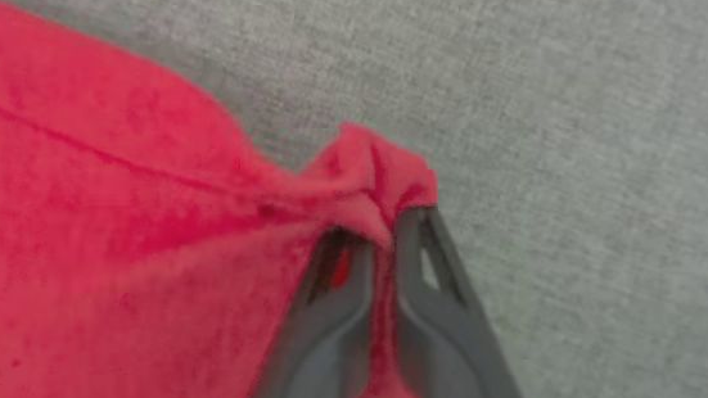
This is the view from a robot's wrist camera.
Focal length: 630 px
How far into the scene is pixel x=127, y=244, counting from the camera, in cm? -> 11.5 centimetres.
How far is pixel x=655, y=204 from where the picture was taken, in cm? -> 13.3 centimetres.
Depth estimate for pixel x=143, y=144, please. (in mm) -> 112 millimetres.
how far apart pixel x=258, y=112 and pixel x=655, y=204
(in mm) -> 86 millimetres.
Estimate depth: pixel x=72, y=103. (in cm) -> 11.2 centimetres.
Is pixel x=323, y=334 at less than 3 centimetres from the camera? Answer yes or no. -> No.
